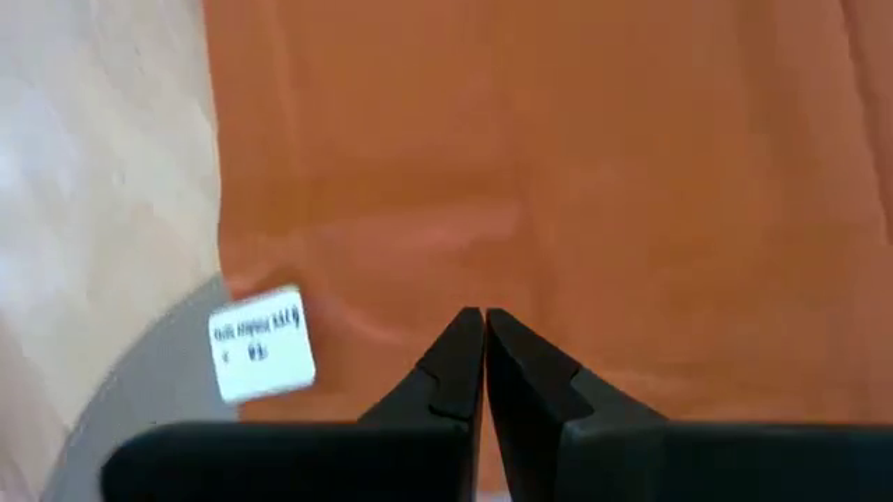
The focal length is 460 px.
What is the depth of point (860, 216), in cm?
14.9
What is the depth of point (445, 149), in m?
0.170
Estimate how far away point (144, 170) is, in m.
0.191
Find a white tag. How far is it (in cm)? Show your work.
Location: (261, 354)
Edge pixels: (249, 299), (271, 394)
Apparent size = √((271 − 249)² + (394 − 299)²) = 98 px
Real size ≈ 4.1 cm
Distance = focal length × real size ÷ apparent size = 460 × 4.1 ÷ 98 = 19.2 cm
